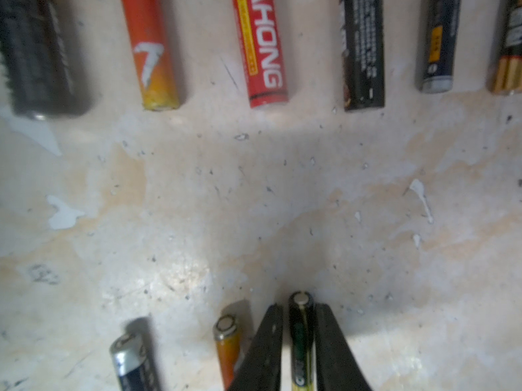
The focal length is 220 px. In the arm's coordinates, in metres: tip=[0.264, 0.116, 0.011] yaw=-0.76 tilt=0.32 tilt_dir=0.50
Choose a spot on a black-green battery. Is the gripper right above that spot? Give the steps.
Black-green battery: pixel (302, 344)
Going straight down, the gripper lands at: (300, 321)
Gap right in the image ≈ 0.000 m
Gap up in the image ≈ -0.006 m
Image right, in the arm's axes = (cos(yaw), sin(yaw)) = (cos(-0.76), sin(-0.76)) = (0.725, -0.689)
Image up, in the arm's axes = (-sin(yaw), cos(yaw)) = (0.689, 0.725)
Move = gap right * image right + gap up * image up = 0.000 * (0.725, -0.689) + (-0.006) * (0.689, 0.725) = (-0.004, -0.004) m
Goal = tip + move = (0.264, 0.116) + (-0.004, -0.004) = (0.260, 0.112) m
Length of the move = sqrt((-0.004)^2 + (-0.004)^2) = 0.006 m
Lined up (within 0.02 m)? 0.006 < 0.02, so yes
